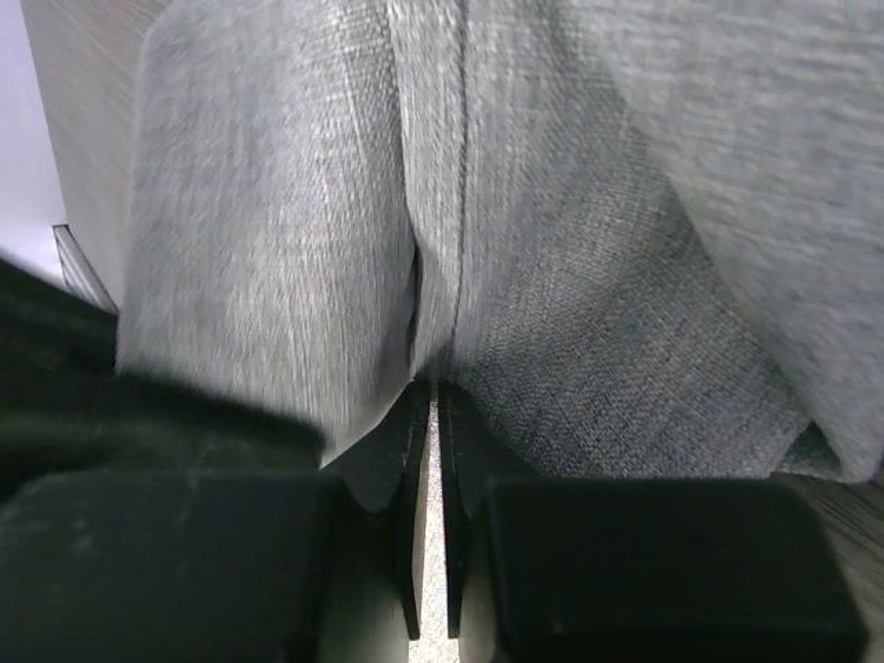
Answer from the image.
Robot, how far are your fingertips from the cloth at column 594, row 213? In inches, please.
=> 2.9
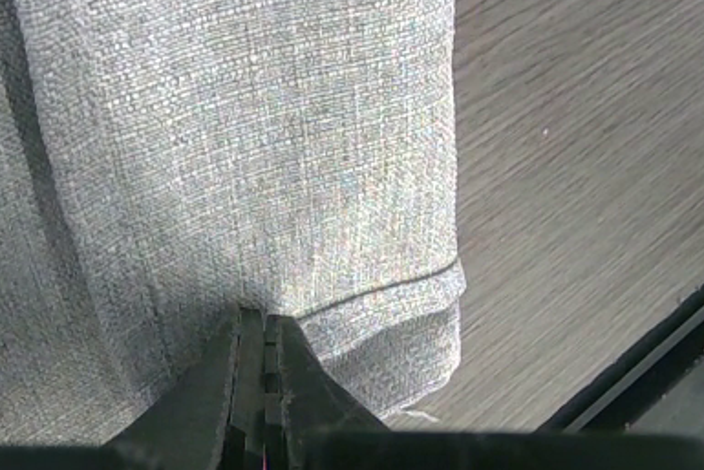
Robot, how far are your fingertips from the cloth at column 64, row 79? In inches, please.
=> 2.5
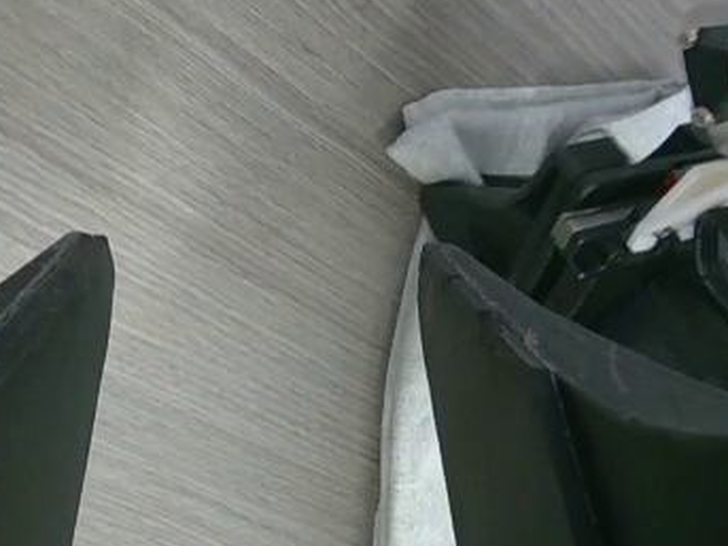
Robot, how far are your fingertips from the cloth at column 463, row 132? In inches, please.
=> 8.8
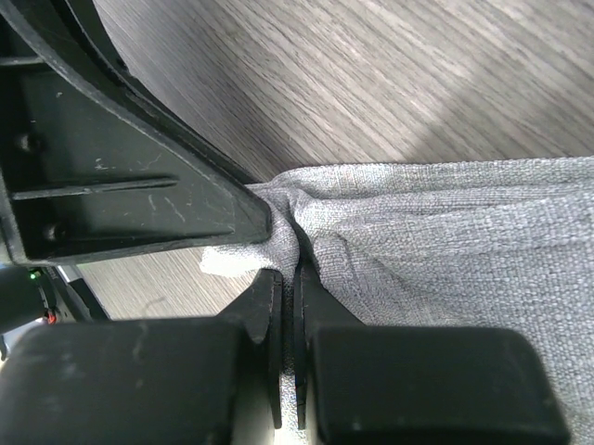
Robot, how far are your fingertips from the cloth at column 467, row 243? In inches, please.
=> 2.7
